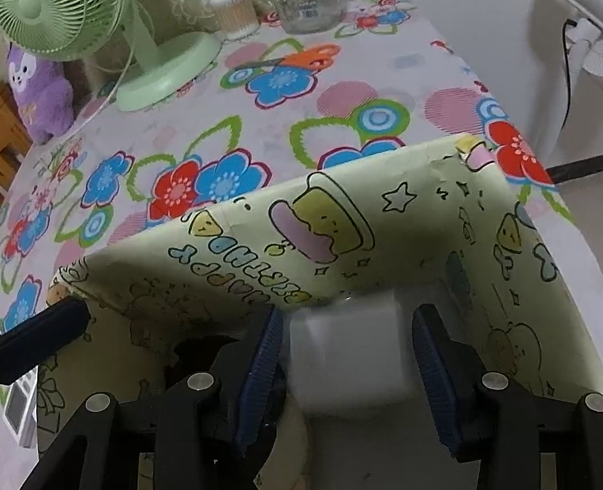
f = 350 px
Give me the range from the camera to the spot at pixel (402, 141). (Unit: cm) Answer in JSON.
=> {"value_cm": 24.9}
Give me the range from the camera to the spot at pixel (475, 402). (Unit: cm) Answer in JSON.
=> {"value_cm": 6.8}
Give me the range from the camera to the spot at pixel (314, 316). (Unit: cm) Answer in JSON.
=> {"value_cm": 17.5}
